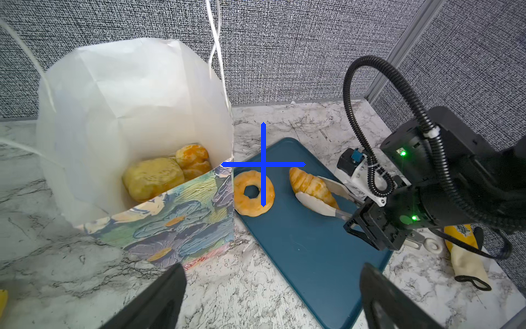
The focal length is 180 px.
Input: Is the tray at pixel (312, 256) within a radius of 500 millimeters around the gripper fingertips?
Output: yes
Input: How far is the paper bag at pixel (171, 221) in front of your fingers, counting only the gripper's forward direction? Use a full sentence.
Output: The forward offset of the paper bag at pixel (171, 221) from the gripper's fingertips along the gripper's axis is 74 millimeters.
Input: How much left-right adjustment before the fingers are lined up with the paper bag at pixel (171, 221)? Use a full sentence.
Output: The off-center distance of the paper bag at pixel (171, 221) from the gripper centerline is 93 millimeters left.
